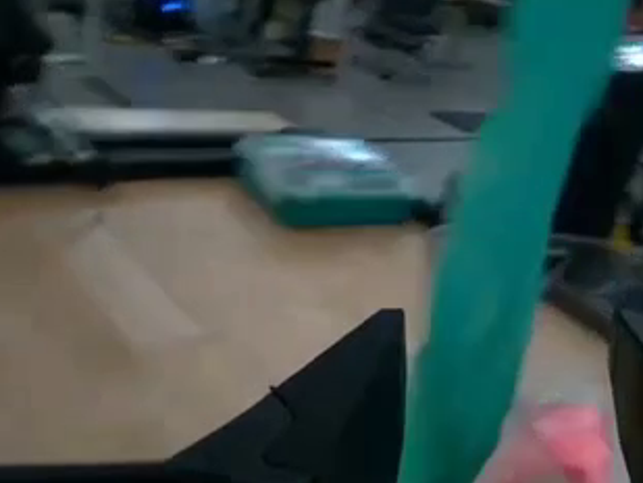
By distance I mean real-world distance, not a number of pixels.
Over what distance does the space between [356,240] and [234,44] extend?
4.579 m

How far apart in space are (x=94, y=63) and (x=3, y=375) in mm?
3918

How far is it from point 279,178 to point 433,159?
3.364 meters

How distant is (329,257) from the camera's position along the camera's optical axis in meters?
0.580

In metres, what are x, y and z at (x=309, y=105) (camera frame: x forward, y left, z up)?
(4.243, 0.063, 0.848)

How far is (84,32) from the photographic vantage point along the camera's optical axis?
410.9 centimetres

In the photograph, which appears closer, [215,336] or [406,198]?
[215,336]

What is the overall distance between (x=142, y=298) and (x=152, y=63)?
13.334 feet

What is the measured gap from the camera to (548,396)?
461 millimetres

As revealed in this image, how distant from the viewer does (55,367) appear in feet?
1.289

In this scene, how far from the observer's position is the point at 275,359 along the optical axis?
1.440 ft

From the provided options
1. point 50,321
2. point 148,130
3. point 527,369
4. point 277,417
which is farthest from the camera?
point 148,130

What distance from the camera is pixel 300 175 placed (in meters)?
0.623

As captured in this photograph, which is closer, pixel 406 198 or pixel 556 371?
pixel 556 371

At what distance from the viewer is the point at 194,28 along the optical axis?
4954 millimetres

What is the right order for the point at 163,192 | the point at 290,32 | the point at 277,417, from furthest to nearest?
1. the point at 290,32
2. the point at 163,192
3. the point at 277,417

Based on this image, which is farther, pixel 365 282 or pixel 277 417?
pixel 365 282

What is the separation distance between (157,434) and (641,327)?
31.2 centimetres

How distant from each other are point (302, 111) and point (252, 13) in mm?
1177

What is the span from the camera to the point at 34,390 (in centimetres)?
37.4

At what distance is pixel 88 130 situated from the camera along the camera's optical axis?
65.9 cm

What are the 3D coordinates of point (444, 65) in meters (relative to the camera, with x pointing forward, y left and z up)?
(6.052, -1.128, 1.612)

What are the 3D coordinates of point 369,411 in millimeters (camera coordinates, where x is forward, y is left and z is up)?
(78, -6, -19)
